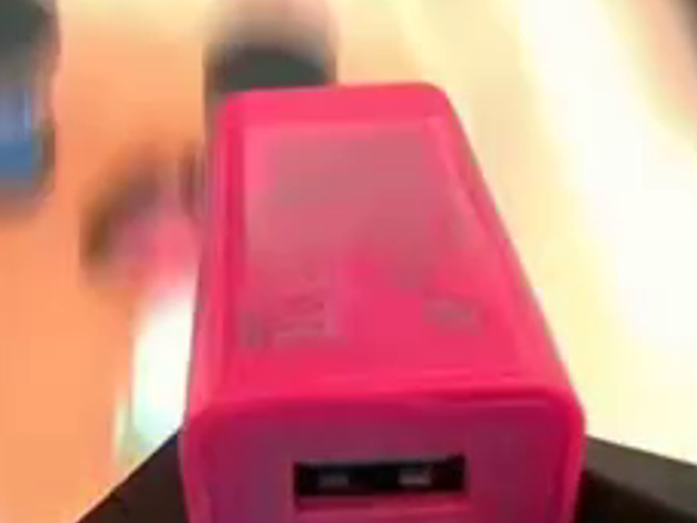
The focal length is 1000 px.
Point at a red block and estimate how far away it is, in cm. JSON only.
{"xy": [374, 438], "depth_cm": 7.0}
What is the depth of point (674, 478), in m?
0.08
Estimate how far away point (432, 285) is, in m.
0.08
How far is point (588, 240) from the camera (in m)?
0.46
